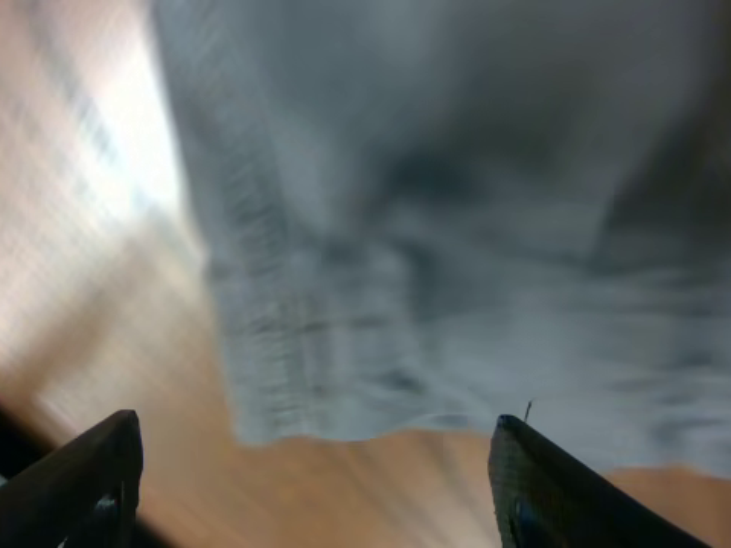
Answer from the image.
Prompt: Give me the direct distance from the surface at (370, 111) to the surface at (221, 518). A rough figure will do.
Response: 19 centimeters

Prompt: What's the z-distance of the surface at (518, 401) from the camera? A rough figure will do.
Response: 17 centimeters

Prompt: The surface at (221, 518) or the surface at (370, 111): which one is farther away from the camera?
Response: the surface at (221, 518)

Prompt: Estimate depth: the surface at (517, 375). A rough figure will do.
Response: 16 centimeters

